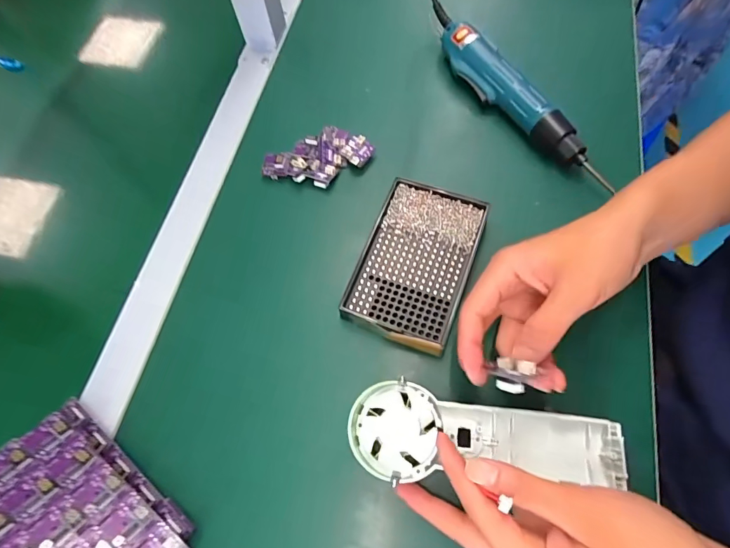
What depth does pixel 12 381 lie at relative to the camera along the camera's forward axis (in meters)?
0.855

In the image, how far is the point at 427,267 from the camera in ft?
1.135

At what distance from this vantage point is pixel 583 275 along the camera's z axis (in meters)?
0.253

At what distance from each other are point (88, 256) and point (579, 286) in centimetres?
104.6

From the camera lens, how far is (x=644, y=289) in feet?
0.967

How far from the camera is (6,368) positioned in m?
0.849

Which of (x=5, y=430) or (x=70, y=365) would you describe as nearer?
(x=5, y=430)

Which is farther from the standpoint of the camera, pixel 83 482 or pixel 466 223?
pixel 466 223

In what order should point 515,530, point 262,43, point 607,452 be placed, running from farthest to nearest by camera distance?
point 262,43, point 607,452, point 515,530

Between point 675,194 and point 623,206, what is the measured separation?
0.037 meters

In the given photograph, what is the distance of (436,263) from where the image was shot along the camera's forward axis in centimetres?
34.7

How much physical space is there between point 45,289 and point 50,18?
0.548m

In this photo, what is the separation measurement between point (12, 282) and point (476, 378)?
3.320 ft

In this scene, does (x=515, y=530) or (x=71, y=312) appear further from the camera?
(x=71, y=312)

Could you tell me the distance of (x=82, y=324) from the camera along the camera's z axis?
97.4cm

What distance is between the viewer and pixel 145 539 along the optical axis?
0.264 meters

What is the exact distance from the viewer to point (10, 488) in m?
0.263

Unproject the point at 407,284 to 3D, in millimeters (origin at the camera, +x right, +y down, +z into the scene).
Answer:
(35, 8, 341)

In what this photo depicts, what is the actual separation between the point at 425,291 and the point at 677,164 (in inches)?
8.09

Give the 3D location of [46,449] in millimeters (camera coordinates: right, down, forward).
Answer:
(-220, 121, 283)

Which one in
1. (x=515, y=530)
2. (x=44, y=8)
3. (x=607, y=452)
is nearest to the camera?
(x=515, y=530)

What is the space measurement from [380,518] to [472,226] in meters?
0.238

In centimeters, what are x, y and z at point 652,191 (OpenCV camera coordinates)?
(19.6, -5.6, 27.9)
